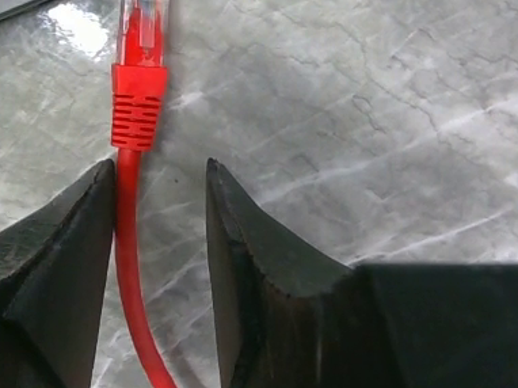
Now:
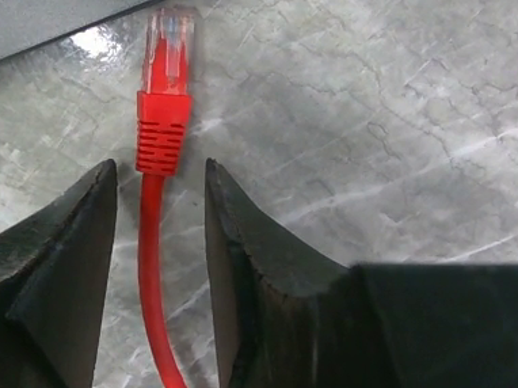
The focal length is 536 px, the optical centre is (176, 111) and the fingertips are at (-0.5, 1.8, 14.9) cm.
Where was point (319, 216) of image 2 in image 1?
[303, 193]
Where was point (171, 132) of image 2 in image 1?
[146, 105]
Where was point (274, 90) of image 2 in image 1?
[256, 62]
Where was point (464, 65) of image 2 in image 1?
[451, 36]
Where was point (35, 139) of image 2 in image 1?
[11, 114]
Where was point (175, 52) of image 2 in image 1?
[149, 22]
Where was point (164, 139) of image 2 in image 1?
[139, 113]
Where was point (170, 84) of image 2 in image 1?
[144, 56]
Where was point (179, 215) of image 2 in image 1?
[159, 192]
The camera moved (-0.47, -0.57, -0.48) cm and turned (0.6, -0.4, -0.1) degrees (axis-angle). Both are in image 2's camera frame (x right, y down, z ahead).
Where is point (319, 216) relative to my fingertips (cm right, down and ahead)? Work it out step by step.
Same point in image 1: (303, 193)
Lens distortion: small
Corrected for the turn = (303, 193) rotated by (-0.6, 0.4, 0.1) degrees = (307, 199)
Shift in y = 199 − 216 = -17 px
Pixels from centre = 199 − 111 = 88 px
Depth = (focal length × move down − pixels from centre × move ahead) ÷ shift = (536 × (-0.57) − 88 × (-0.48)) ÷ (-17) = (-305.52 − (-42.24)) ÷ (-17) = -263.28 ÷ (-17) = 15.5 cm
Right of the camera = (x − centre x) × depth ÷ focal length = (319 − 176) × 15.5 ÷ 536 = 4.1 cm
Down from the camera = (y − centre y) × depth ÷ focal length = (216 − 111) × 15.5 ÷ 536 = 3.0 cm
Offset = (right, down, depth) − fingertips = (4.1, 3.0, 15.5) − (-0.5, 1.8, 14.9) = (4.6, 1.2, 0.6) cm
If I closed now, would that point be between the fingertips? maybe
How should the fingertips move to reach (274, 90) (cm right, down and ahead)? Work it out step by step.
Same point in image 1: (256, 62)
Lens distortion: small
Corrected for the turn = (256, 62) rotated by (-0.6, 0.4, 0.1) degrees = (260, 68)
Shift in y = 68 − 90 = -22 px
Pixels from centre = 68 − 111 = -43 px
Depth = (focal length × move down − pixels from centre × move ahead) ÷ shift = (536 × (-0.57) − (-43) × (-0.48)) ÷ (-22) = (-305.52 − 20.64) ÷ (-22) = -326.16 ÷ (-22) = 14.8 cm
Right of the camera = (x − centre x) × depth ÷ focal length = (274 − 176) × 14.8 ÷ 536 = 2.7 cm
Down from the camera = (y − centre y) × depth ÷ focal length = (90 − 111) × 14.8 ÷ 536 = -0.6 cm
Offset = (right, down, depth) − fingertips = (2.7, -0.6, 14.8) − (-0.5, 1.8, 14.9) = (3.2, -2.4, -0.1) cm
If I closed now, would that point be between the fingertips? no
